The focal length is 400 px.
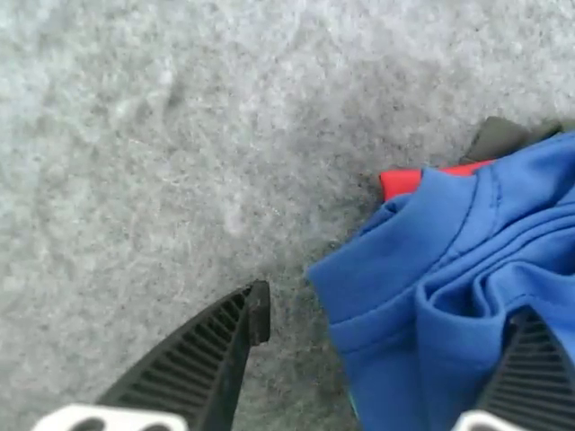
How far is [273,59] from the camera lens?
0.132 meters

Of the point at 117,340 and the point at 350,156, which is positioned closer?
the point at 117,340

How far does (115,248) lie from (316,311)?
68 millimetres

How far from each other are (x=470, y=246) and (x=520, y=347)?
0.088 feet

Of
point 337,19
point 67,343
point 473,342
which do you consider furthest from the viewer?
point 337,19

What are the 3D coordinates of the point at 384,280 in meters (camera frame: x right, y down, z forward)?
(0.024, 0.018, 0.110)

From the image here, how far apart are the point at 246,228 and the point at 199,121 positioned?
0.119ft

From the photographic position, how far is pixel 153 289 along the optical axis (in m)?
0.122

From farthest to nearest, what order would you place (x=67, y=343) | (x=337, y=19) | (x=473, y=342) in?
(x=337, y=19)
(x=67, y=343)
(x=473, y=342)

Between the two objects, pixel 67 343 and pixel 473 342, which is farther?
pixel 67 343

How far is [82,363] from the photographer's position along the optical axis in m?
0.116

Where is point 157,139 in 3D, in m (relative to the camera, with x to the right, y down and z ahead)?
(-0.042, -0.023, 0.123)

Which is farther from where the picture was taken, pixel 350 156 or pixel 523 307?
pixel 350 156

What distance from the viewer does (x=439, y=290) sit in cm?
10.4

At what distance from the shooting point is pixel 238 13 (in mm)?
128

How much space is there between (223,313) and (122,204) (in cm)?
4.5

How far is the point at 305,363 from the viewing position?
138 millimetres

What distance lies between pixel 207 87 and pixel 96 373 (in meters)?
0.091

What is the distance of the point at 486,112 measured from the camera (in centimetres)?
16.5

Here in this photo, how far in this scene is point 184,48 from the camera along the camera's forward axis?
12.6 centimetres

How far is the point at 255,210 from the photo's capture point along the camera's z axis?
13.1 cm

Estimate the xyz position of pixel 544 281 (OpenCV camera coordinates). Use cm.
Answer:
(6.4, 1.7, 10.4)

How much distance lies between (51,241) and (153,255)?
0.027 meters
